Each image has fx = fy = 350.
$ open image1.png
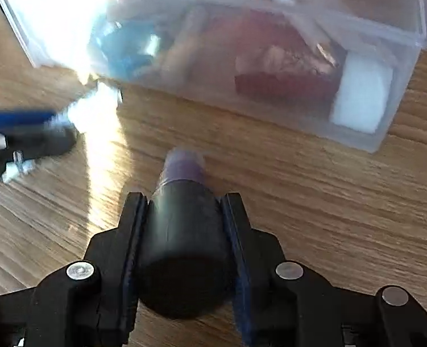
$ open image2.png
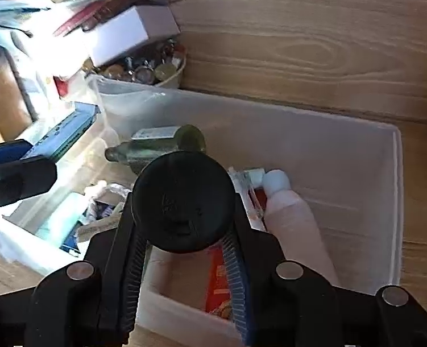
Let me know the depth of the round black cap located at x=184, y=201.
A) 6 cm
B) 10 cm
B)
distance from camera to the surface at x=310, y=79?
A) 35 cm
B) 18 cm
A)
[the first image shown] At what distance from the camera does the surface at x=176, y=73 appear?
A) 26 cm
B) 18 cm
B)
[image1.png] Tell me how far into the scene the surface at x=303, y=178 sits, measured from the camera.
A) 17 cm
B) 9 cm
A)
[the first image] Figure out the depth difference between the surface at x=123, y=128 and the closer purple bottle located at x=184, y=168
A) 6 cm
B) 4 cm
A)
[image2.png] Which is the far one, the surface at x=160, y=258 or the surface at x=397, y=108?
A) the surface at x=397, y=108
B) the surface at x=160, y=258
A)
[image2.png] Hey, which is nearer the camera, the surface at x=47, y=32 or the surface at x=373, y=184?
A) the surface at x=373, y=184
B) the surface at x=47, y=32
A)
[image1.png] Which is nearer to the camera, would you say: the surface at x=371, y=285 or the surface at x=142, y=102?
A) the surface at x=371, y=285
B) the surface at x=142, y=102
A)
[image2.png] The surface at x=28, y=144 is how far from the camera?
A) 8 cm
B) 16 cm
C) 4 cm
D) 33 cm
B)
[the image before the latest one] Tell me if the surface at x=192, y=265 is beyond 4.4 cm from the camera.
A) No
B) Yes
B)
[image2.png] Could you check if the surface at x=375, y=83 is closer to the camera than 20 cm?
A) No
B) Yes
A)
